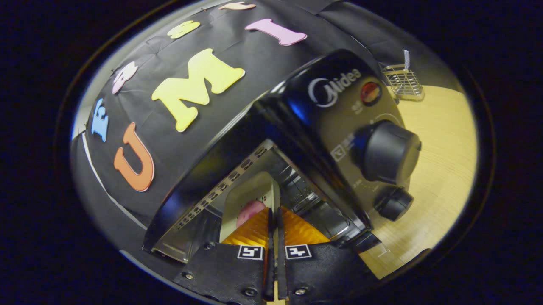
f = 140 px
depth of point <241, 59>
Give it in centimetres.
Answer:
38.9 cm
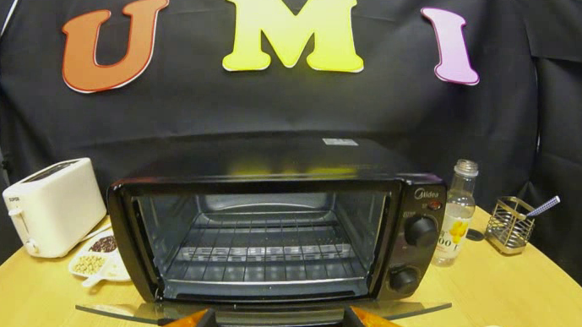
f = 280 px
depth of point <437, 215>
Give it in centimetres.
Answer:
23.1 cm
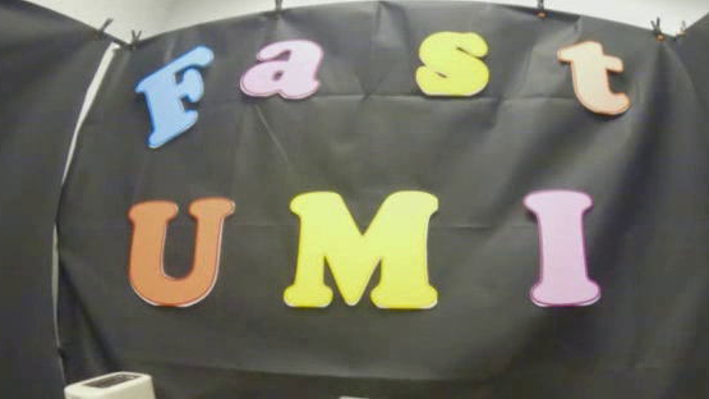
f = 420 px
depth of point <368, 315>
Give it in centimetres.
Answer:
87.1 cm
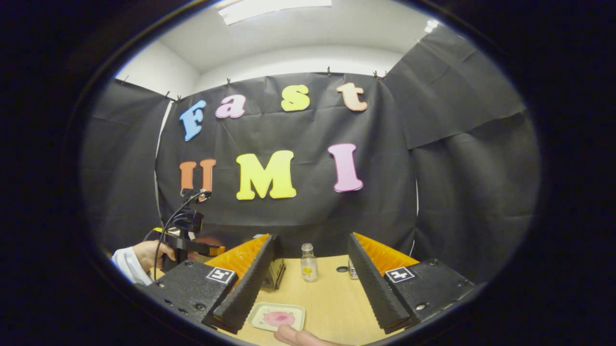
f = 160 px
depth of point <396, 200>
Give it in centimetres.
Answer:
81.0 cm
